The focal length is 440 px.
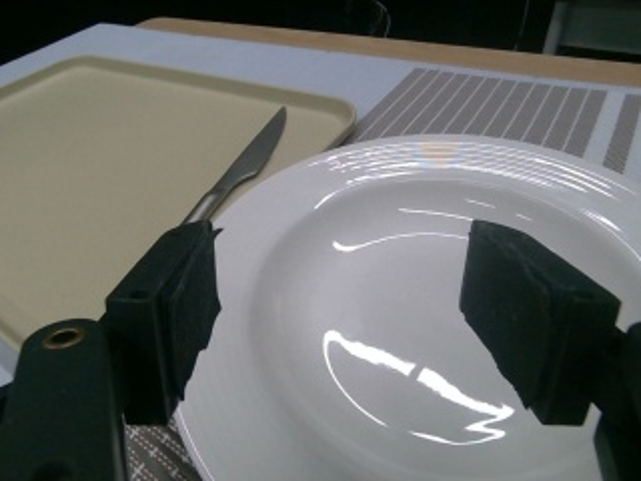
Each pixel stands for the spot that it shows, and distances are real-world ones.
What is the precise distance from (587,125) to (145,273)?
0.32m

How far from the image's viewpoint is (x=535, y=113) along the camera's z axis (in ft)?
1.03

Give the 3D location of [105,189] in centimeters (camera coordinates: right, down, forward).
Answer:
(-15.1, -3.6, 29.8)

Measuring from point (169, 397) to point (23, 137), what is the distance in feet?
1.32

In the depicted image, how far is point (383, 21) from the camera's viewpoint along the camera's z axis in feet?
5.82

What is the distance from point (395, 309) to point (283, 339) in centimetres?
5.2

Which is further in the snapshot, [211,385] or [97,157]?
[97,157]

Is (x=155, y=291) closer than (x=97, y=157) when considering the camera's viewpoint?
Yes

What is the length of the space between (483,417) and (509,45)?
1.62 metres

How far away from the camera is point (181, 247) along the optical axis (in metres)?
0.09

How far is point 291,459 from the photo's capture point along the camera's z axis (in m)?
0.13

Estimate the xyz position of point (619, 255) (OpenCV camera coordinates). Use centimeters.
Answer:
(12.1, 0.6, 17.9)

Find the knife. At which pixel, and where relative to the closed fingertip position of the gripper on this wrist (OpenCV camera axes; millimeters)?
[237, 165], offset (-62, -58, 182)

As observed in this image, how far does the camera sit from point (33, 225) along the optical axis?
0.903 feet

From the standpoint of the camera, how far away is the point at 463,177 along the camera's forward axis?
22.5 centimetres

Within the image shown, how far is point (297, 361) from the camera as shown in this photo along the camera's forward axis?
0.573 ft

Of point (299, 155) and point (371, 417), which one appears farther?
point (299, 155)

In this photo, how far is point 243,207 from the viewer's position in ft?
0.70

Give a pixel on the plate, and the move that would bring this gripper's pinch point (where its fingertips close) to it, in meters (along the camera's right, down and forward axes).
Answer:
[443,301], offset (0.050, 0.021, 0.084)
